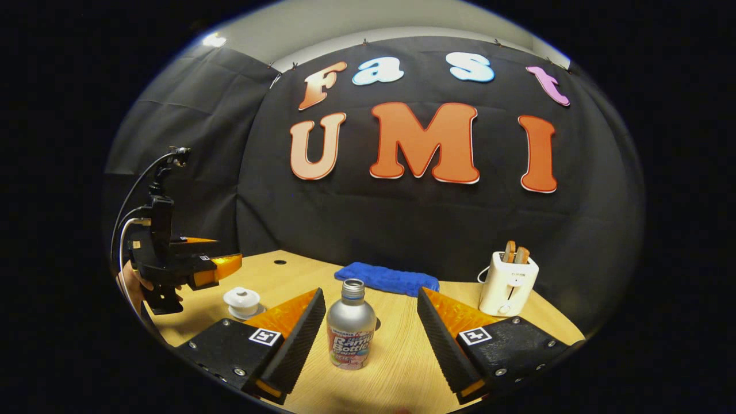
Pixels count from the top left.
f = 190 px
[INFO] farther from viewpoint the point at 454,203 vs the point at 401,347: point at 454,203
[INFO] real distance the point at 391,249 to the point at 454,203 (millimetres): 248
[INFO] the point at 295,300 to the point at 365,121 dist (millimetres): 600
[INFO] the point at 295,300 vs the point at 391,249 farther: point at 391,249
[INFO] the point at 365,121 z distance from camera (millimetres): 547
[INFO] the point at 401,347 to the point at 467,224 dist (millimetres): 397
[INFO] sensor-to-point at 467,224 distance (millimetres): 472
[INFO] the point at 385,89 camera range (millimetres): 522
